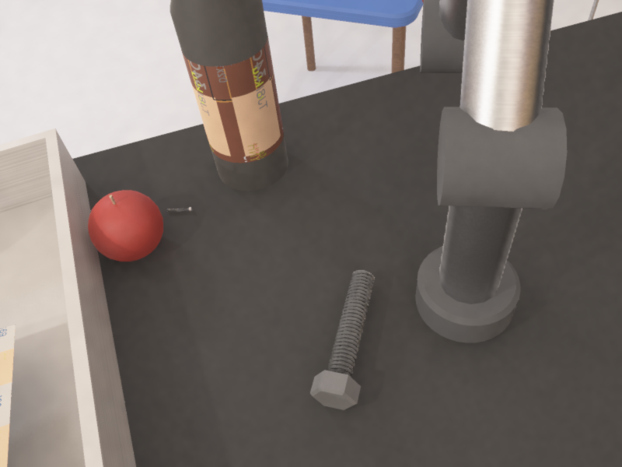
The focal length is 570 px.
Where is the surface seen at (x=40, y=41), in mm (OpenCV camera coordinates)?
(-981, -694, 2067)

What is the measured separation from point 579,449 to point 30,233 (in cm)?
52.4

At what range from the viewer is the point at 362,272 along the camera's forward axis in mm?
483

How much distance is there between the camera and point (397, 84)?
2.224ft

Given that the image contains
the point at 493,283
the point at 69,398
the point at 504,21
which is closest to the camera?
the point at 504,21

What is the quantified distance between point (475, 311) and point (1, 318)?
0.41 metres

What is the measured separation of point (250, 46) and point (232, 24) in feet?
0.09

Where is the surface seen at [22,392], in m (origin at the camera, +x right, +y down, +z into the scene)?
(-0.234, 0.129, 0.463)

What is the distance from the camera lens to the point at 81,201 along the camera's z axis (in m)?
0.56

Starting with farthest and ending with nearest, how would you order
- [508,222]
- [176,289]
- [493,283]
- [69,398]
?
1. [176,289]
2. [69,398]
3. [493,283]
4. [508,222]

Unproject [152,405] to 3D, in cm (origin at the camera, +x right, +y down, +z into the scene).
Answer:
(-12.5, 13.6, 44.9)

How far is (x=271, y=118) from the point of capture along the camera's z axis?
53.7 cm

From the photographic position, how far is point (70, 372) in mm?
471

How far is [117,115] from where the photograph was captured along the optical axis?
175.3cm

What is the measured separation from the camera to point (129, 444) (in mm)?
424

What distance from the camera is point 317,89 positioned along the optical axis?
5.738 ft

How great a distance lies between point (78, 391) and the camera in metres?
0.38

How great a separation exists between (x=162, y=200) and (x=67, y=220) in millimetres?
124

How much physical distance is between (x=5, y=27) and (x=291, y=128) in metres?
2.00

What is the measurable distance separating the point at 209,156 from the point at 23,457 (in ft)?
1.10

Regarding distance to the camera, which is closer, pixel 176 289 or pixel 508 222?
pixel 508 222

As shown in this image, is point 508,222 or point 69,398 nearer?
point 508,222

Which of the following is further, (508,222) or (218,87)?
(218,87)
